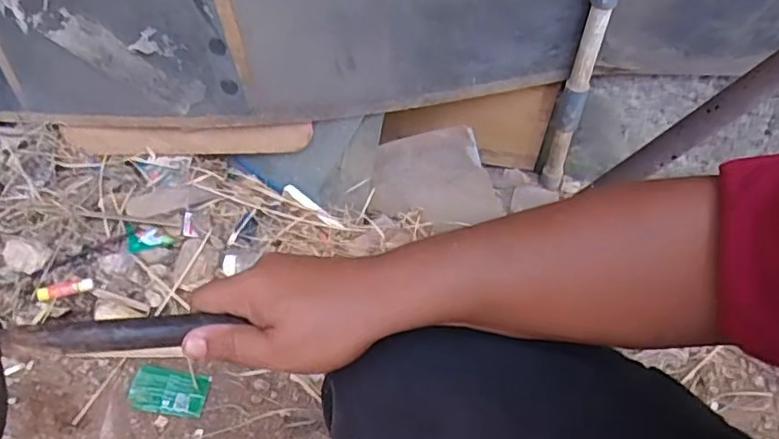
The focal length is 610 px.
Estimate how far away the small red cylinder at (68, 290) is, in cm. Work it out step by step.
Endpoints: (35, 297), (93, 282)
True size ≈ 8.7 cm
Apparent size = √((93 - 35)² + (297 - 282)²) = 60 px
Depth = focal length × true size / apparent size = 610 × 8.7 / 60 = 88.5 cm
